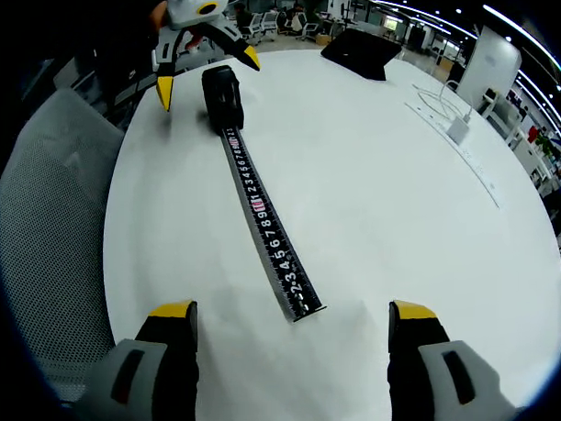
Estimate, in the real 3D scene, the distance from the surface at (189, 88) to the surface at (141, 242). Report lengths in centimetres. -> The segment joining the surface at (189, 88) and the surface at (141, 242) has a length of 37.7 centimetres.
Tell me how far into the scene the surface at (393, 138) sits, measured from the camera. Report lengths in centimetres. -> The camera sees the surface at (393, 138) at a depth of 25.0 centimetres.
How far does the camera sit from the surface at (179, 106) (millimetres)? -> Seen from the camera, the surface at (179, 106) lies at a depth of 308 millimetres.
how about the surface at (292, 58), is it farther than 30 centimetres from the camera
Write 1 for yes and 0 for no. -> 1
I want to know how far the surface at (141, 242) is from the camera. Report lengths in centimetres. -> The camera sees the surface at (141, 242) at a depth of 16.8 centimetres.
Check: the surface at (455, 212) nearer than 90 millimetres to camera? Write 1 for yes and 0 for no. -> 0
